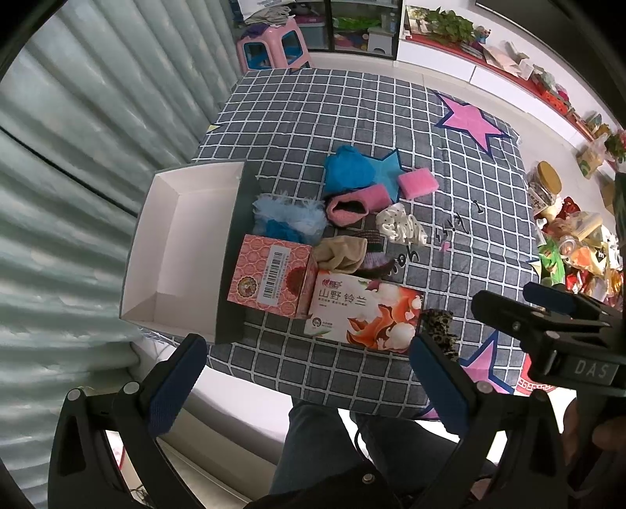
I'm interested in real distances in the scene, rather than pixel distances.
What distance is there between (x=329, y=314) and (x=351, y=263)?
7.7 centimetres

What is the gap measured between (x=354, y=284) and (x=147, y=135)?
820mm

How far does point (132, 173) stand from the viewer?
1.886ft

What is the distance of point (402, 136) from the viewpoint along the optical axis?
482 mm

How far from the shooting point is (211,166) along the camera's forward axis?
0.360 m

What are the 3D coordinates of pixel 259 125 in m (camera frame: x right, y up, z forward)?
(-0.114, 0.343, 0.503)

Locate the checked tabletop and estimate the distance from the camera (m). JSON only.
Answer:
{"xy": [450, 203], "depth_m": 0.410}

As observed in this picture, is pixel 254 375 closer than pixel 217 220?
Yes

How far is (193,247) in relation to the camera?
1.395 feet

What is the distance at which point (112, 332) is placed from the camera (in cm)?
63.3

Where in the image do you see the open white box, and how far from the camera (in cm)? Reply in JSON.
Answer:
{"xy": [175, 251], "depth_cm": 42.7}

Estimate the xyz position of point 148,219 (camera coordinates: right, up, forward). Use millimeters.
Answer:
(-302, 90, 380)

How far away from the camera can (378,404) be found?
0.339 metres

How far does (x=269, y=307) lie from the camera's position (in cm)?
23.4

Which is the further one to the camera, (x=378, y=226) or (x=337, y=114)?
(x=337, y=114)

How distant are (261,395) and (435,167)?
0.986 m

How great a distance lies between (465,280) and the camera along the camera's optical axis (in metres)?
0.371

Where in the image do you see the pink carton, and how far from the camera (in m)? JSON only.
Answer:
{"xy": [272, 279], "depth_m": 0.241}

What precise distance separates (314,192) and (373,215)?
0.115 metres

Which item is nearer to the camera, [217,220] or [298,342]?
[298,342]
